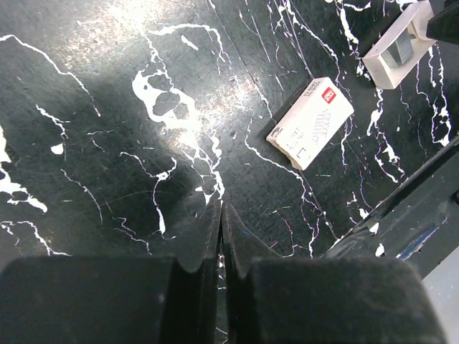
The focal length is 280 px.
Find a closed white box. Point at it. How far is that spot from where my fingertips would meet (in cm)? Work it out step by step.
Where the fingertips would meet: pixel (220, 208), depth ≈ 14.9 cm
Closed white box: pixel (310, 122), depth ≈ 17.9 cm
Forward = object depth - fingertip depth = 17.9 - 14.9 = 3.0 cm
Right of the fingertips ≈ 5.7 cm
Down from the fingertips ≈ -5.1 cm
Distance = √(forward² + right² + down²) = √(3.0² + 5.7² + (-5.1)²) = 8.2 cm
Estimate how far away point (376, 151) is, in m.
0.23
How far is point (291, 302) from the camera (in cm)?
3.1
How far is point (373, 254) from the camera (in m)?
0.28
